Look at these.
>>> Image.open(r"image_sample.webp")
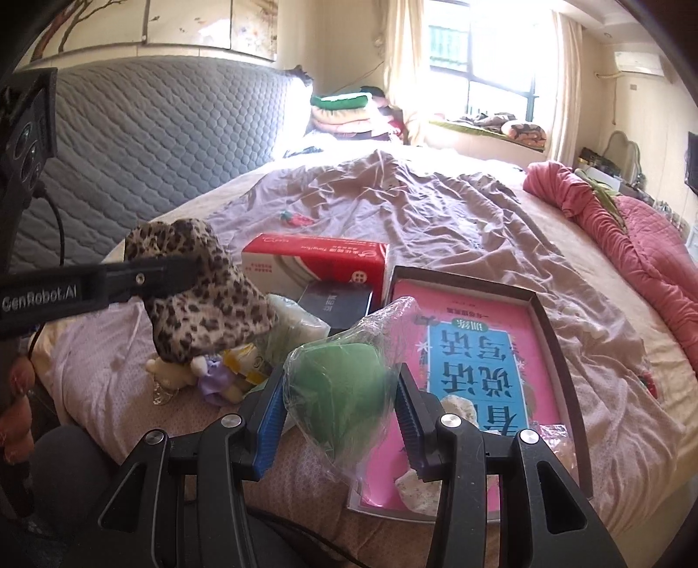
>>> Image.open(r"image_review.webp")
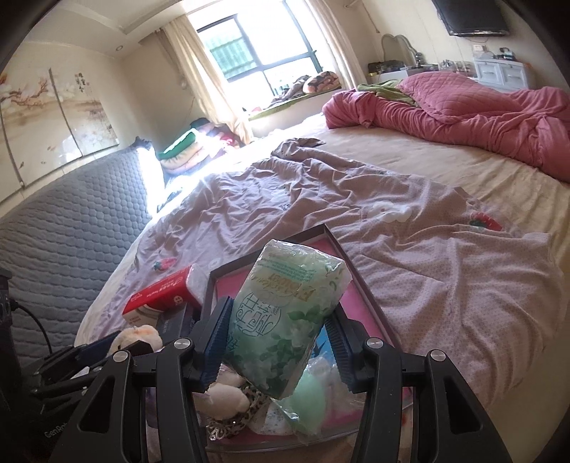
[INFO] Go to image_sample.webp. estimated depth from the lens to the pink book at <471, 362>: 27.0 cm.
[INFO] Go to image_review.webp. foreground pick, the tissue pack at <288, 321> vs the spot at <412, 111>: The tissue pack at <288, 321>.
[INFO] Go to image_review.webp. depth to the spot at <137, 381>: 5.9 cm.
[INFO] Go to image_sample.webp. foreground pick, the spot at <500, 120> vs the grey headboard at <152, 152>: The grey headboard at <152, 152>.
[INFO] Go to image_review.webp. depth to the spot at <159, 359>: 6.4 cm.
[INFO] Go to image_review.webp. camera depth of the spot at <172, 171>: 174.5 cm.
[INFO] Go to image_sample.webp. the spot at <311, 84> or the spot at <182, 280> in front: The spot at <182, 280>.
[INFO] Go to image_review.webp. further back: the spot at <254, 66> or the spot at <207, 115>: The spot at <254, 66>.
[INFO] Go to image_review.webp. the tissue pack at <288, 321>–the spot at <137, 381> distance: 7.1 cm.
